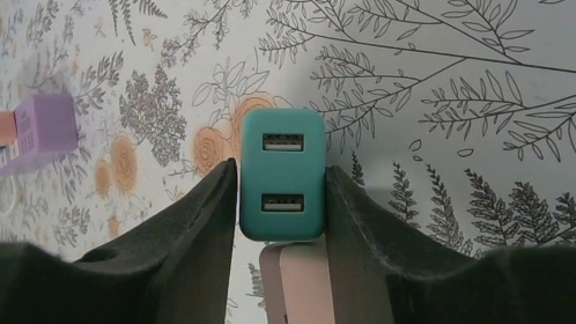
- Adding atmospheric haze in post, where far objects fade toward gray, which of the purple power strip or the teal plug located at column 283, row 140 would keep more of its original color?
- the teal plug
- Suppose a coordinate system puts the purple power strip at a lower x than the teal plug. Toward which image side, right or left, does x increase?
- right
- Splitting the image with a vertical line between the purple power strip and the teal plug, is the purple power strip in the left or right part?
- left
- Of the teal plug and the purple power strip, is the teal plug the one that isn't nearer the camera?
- no
